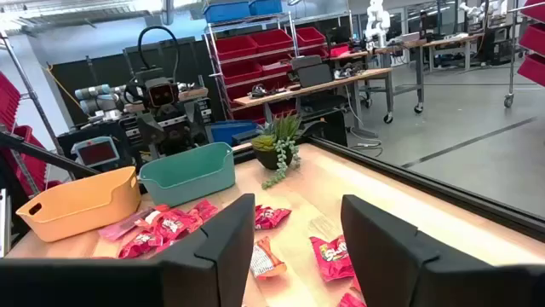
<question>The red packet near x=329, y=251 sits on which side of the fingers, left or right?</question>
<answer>Right</answer>
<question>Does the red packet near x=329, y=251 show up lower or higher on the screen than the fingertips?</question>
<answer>Lower</answer>
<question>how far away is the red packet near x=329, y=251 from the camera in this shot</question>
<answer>335 mm</answer>
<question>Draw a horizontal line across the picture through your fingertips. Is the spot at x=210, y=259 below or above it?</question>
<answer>Below</answer>
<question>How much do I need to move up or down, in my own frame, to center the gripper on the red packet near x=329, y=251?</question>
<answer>Down 172 mm</answer>
